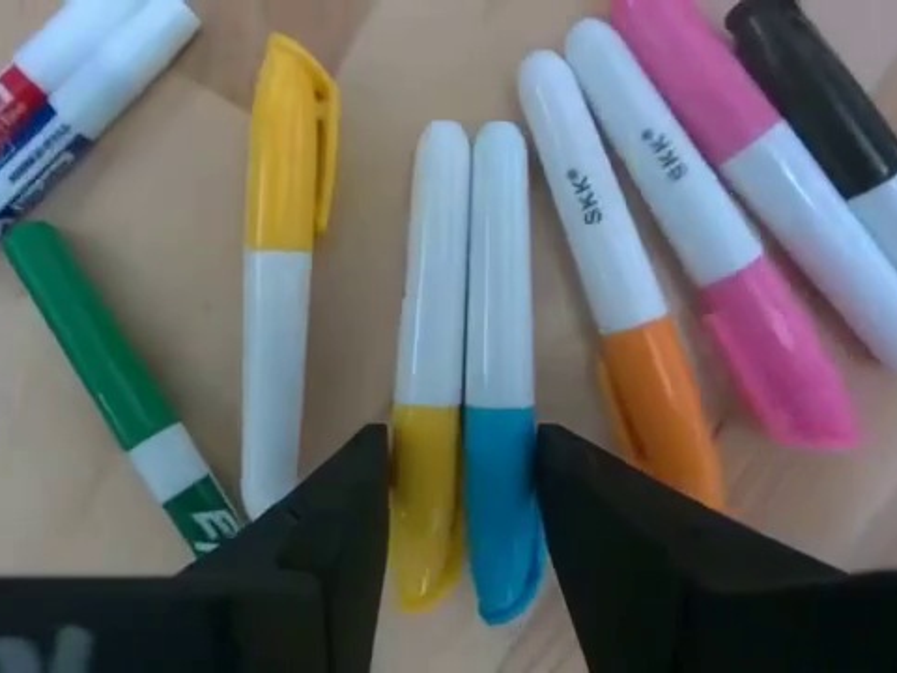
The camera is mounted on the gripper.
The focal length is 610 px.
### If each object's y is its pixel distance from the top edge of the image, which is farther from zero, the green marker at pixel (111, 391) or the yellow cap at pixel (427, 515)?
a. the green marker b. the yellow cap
b. the yellow cap

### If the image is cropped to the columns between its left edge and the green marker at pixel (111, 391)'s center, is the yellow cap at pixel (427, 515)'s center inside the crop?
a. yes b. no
b. no

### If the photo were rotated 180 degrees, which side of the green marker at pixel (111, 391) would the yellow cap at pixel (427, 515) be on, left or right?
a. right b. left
b. left

